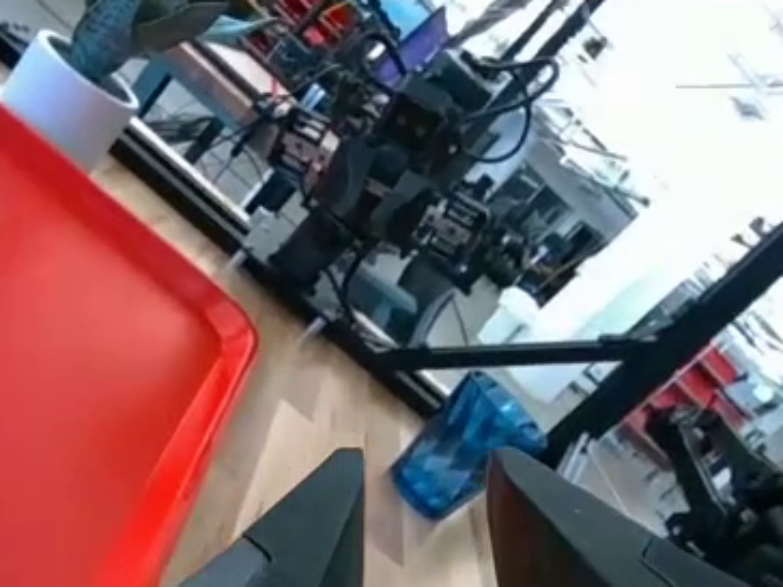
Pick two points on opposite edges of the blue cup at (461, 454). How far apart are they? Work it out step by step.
True size ≈ 12.6 cm
Endpoints: (412, 504), (515, 401)
Size in pixels = √((515 − 412)² + (504 − 401)²) = 146 px
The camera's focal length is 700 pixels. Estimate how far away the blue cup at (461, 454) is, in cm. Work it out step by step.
Distance = focal length × true size ÷ size in pixels = 700 × 12.6 ÷ 146 = 60.4 cm
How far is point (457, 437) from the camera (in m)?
0.580
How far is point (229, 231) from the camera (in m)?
0.739
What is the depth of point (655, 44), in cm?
411.4
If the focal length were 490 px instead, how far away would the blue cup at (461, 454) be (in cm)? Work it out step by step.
Distance = focal length × true size ÷ size in pixels = 490 × 12.6 ÷ 146 = 42.3 cm
